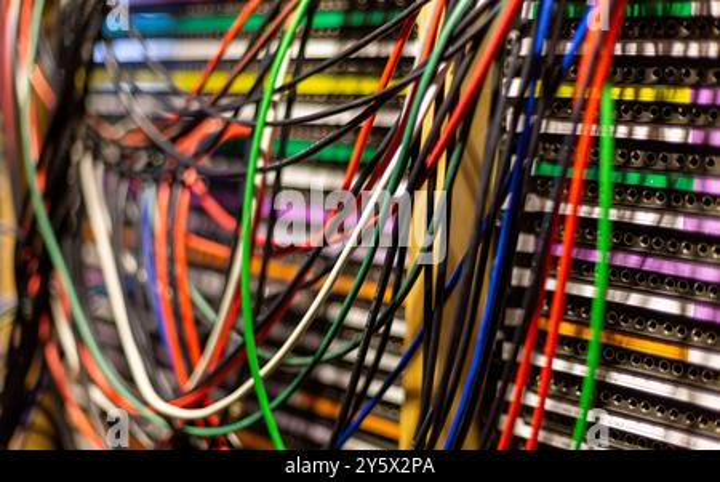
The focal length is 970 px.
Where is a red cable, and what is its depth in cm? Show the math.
Pixel: (165, 284)
Edge pixels: (159, 183), (180, 385)
Size in pixels = √((180 − 159)² + (385 − 183)²) = 203 px
Physical size ≈ 13.7 cm
Depth = focal length × physical size / size in pixels = 970 × 13.7 / 203 = 65.5 cm
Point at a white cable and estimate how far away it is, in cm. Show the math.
Pixel: (122, 311)
Edge pixels: (116, 321), (429, 106)
Size in pixels = √((429 − 116)² + (321 − 106)²) = 380 px
Physical size ≈ 25.4 cm
Depth = focal length × physical size / size in pixels = 970 × 25.4 / 380 = 64.8 cm
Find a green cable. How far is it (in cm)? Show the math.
Pixel: (602, 263)
Edge pixels: (576, 449), (608, 84)
Size in pixels = √((608 − 576)² + (449 − 84)²) = 366 px
Physical size ≈ 19.8 cm
Depth = focal length × physical size / size in pixels = 970 × 19.8 / 366 = 52.5 cm
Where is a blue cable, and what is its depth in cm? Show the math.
Pixel: (397, 369)
Edge pixels: (338, 449), (464, 258)
Size in pixels = √((464 − 338)² + (449 − 258)²) = 229 px
Physical size ≈ 13.8 cm
Depth = focal length × physical size / size in pixels = 970 × 13.8 / 229 = 58.5 cm
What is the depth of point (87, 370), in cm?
67.2
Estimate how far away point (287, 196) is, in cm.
65.3
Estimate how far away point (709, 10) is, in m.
0.530
